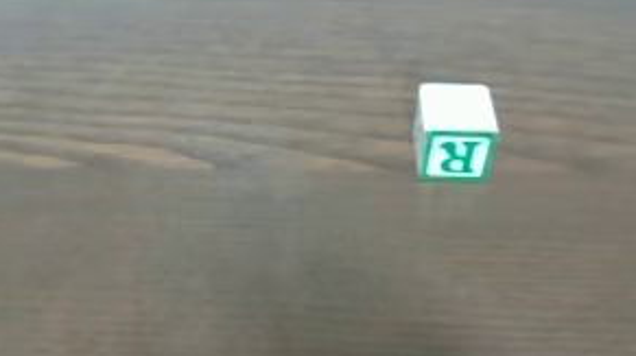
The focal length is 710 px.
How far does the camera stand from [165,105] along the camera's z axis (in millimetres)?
347

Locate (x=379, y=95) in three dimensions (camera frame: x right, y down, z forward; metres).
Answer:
(0.030, -0.041, 0.358)

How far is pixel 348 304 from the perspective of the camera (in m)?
0.27

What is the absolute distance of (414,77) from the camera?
0.37 m

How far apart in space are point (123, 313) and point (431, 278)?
0.387 feet

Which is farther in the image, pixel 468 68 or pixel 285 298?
pixel 468 68

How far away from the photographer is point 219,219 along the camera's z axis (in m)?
0.30

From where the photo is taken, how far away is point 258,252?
284 millimetres

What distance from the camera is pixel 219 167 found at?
1.043ft

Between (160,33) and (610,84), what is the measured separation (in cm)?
24.0

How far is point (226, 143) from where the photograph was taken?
1.082 feet

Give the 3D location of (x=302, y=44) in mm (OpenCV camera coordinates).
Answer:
(-8, -72, 386)

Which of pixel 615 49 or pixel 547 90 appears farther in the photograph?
pixel 615 49

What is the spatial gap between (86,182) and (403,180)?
139 millimetres

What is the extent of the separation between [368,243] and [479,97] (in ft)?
0.27

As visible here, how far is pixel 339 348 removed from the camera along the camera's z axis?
0.831 feet

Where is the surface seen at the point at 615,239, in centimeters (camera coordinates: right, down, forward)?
(12.3, 2.5, 29.3)

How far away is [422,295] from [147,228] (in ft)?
0.38

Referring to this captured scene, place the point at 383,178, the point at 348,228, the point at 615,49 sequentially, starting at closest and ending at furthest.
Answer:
1. the point at 348,228
2. the point at 383,178
3. the point at 615,49

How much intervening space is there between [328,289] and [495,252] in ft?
0.23

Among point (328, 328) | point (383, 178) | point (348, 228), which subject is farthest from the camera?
point (383, 178)

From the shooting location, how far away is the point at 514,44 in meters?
0.39

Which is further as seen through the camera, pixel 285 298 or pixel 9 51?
pixel 9 51
